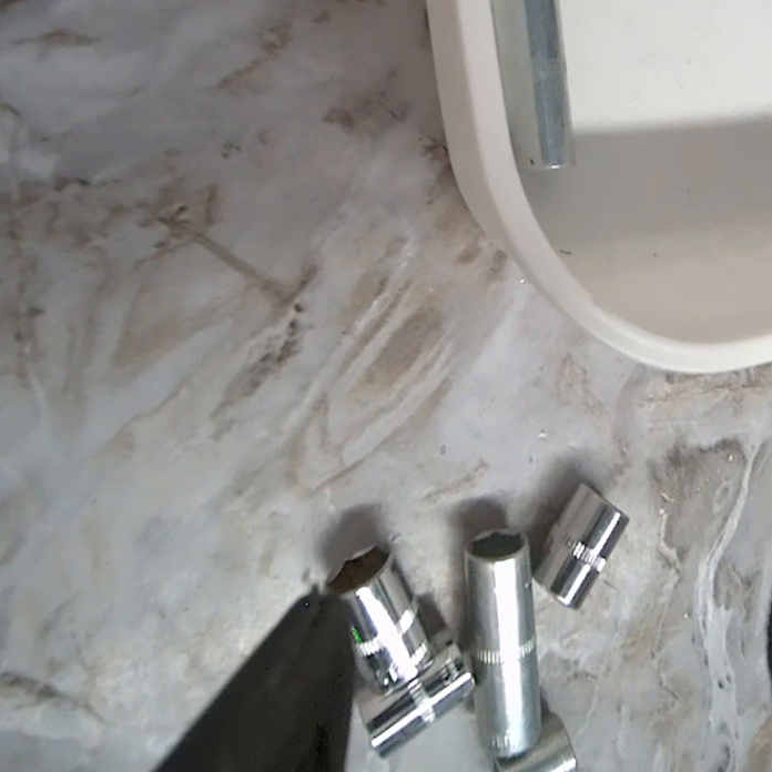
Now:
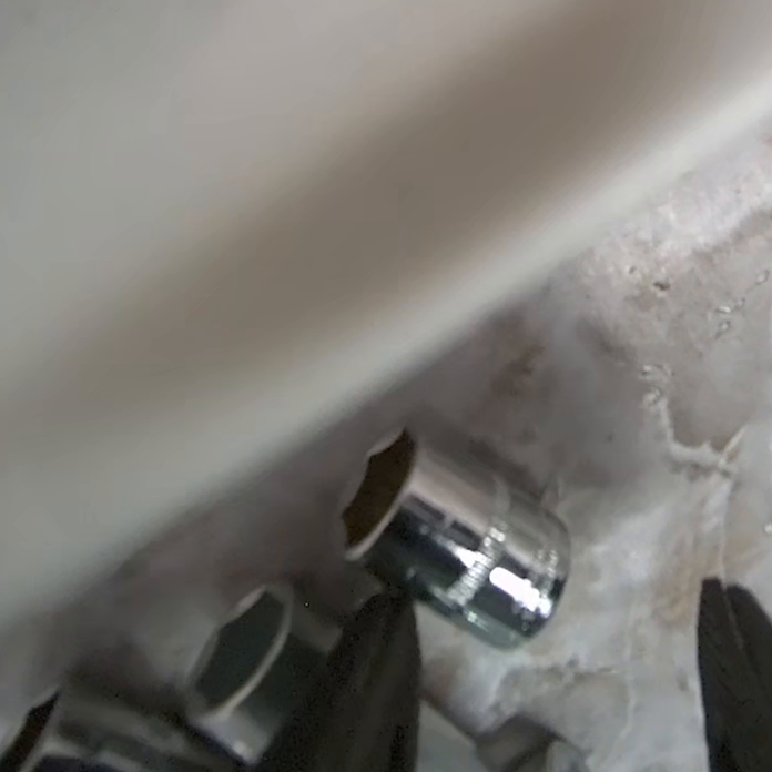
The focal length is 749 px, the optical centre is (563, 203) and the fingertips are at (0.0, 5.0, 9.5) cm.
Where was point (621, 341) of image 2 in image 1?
[659, 476]
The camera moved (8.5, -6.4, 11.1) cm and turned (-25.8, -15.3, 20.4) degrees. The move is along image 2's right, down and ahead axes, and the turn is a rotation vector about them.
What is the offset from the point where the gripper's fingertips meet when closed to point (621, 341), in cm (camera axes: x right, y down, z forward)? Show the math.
Match in image 1: (659, 476)
Lens distortion: small
Without the rotation = (659, 476) rotated by (25.8, 15.3, -20.4) degrees = (898, 51)
Disparity in y = 51 - 341 = -290 px
Pixels from centre = 51 - 203 = -152 px
Depth = (focal length * move down - pixels from centre * move ahead) / disparity = (749 * (-6.4) - (-152) * 11.1) / (-290) = (-4793.6 - (-1687.2)) / (-290) = -3106.4 / (-290) = 10.7 cm
Right of the camera ~ 0.8 cm
Down from the camera ~ 1.8 cm
Offset = (right, down, depth) - fingertips = (0.8, 1.8, 10.7) - (0.0, 5.0, 9.5) = (0.8, -3.2, 1.2) cm
Would closing now pinch that exact spot? no
